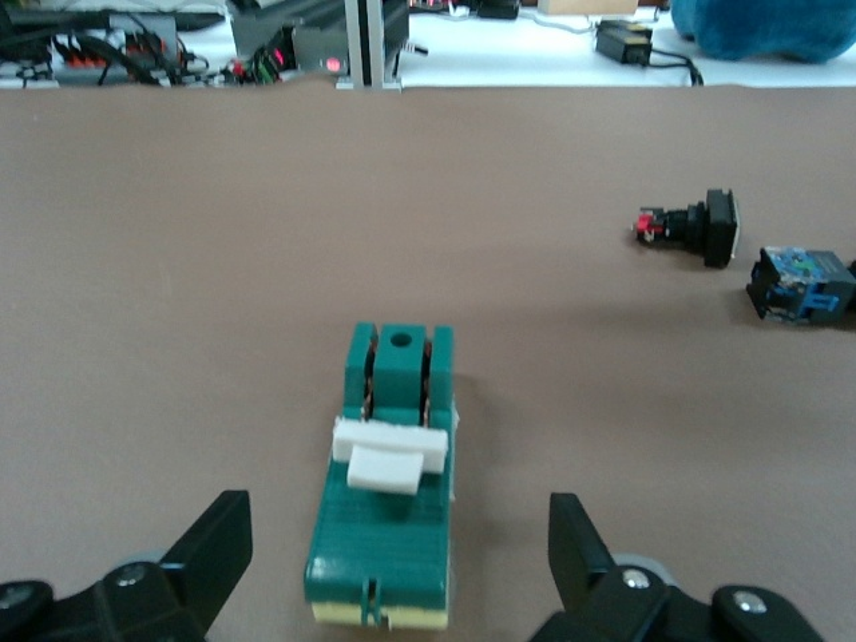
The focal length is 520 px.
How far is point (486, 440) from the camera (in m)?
0.228
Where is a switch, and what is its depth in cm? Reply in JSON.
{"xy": [388, 500], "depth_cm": 17.0}
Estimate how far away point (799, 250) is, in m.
0.297
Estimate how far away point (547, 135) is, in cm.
51.9
